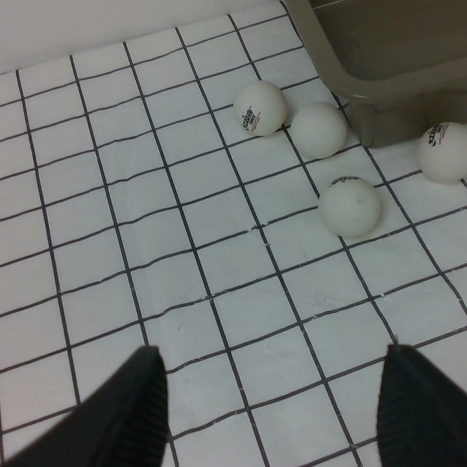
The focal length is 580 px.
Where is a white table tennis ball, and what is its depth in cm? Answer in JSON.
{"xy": [448, 146], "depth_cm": 38.3}
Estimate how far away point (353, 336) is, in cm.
35.8
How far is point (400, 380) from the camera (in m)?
0.101
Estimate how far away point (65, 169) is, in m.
0.453
